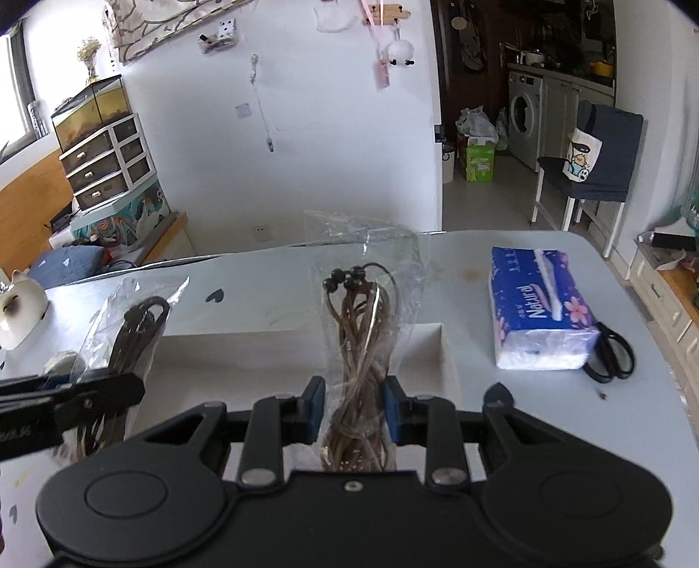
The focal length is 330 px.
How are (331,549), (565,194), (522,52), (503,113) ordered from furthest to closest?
(503,113), (522,52), (565,194), (331,549)

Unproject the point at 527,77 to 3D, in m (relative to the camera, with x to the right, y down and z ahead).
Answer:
(1.330, -1.763, 1.805)

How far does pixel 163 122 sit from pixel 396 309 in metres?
1.34

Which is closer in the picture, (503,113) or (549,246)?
(549,246)

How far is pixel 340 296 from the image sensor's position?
0.526ft

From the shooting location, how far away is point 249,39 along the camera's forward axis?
77.9 centimetres

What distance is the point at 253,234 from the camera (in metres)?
1.35

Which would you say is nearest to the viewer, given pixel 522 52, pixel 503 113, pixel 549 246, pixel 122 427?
pixel 122 427

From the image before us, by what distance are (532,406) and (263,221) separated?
1274 millimetres

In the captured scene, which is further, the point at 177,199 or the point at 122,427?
the point at 177,199

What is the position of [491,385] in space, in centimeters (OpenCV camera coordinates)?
(11.6, 7.0, 25.7)

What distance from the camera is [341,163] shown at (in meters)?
1.12

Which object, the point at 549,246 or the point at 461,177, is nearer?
the point at 549,246

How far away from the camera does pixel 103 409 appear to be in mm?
115

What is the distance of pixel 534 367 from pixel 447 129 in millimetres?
2572

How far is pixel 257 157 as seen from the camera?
1108 millimetres

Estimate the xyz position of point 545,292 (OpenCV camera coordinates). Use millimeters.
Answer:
(159, -9, 243)

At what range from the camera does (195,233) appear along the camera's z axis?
1345mm

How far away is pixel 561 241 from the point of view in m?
0.38

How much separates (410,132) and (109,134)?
1.10m

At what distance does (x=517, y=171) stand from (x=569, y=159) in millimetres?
1317

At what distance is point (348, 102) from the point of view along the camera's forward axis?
957 millimetres

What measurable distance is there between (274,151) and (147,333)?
110.6 centimetres
